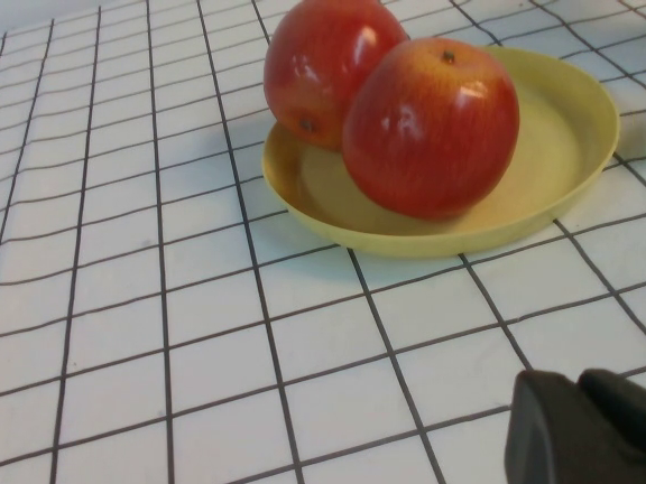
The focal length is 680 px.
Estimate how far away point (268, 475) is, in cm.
25.4
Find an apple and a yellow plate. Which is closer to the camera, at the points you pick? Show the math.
Apple: pixel (430, 135), depth ≈ 28.8 cm
Yellow plate: pixel (570, 117), depth ≈ 36.7 cm
Compare the depths: 28.8 < 36.7
Closer to the camera: apple
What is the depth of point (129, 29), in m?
0.607
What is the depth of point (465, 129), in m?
0.287
